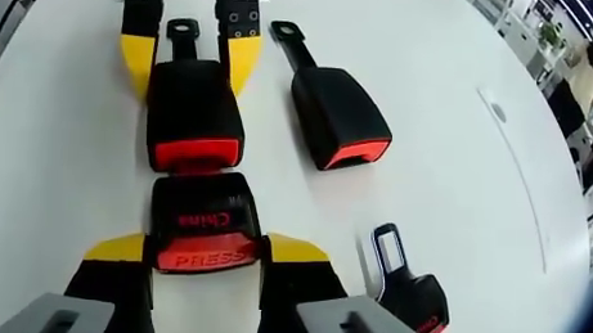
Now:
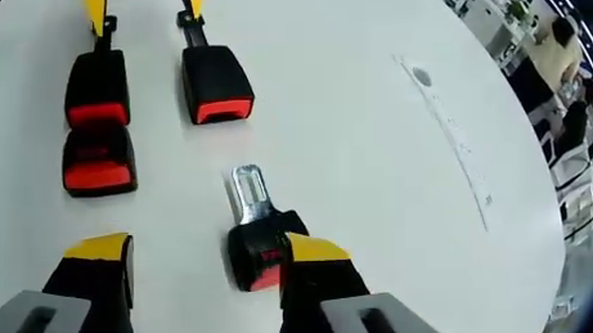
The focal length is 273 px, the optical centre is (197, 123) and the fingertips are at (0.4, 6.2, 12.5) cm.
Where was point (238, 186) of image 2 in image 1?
[376, 248]
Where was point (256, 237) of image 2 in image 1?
[406, 310]
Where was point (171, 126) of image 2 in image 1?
[288, 170]
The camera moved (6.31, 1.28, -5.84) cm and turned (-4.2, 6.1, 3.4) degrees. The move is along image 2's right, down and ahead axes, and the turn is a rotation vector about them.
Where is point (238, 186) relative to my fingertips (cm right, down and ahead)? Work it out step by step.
Same point in image 1: (376, 248)
Lens distortion: too large to triangulate
Depth by eye ≈ 20.2 cm
Right of the camera ≈ 3.1 cm
Down from the camera ≈ 4.8 cm
From the fingertips = (right, down, depth) - fingertips = (3.1, 4.8, 20.2) - (0.4, 6.2, 12.5) = (2.7, -1.4, 7.7) cm
Between the fingers? no
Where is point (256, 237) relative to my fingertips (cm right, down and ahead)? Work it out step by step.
Same point in image 1: (406, 310)
Lens distortion: too large to triangulate
Depth by eye ≈ 15.9 cm
Right of the camera ≈ 3.7 cm
Down from the camera ≈ 7.2 cm
From the fingertips = (right, down, depth) - fingertips = (3.7, 7.2, 15.9) - (0.4, 6.2, 12.5) = (3.3, 1.0, 3.4) cm
Between the fingers? no
